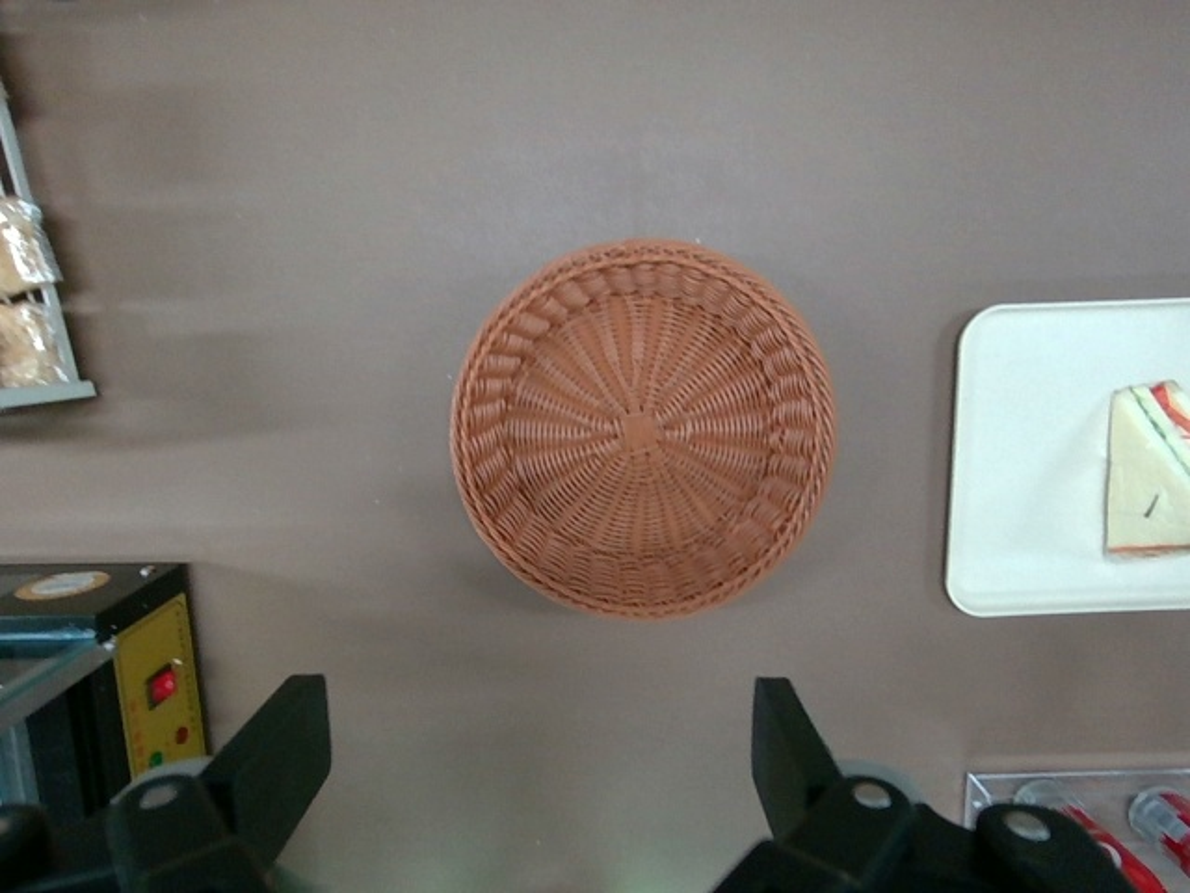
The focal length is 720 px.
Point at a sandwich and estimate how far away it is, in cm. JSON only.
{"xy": [1150, 469], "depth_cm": 60.5}
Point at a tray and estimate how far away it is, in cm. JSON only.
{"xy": [1032, 466], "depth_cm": 60.5}
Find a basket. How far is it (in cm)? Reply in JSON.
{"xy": [640, 426], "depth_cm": 58.9}
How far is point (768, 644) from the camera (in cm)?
63.8
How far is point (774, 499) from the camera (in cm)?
58.3
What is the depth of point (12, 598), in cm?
54.5
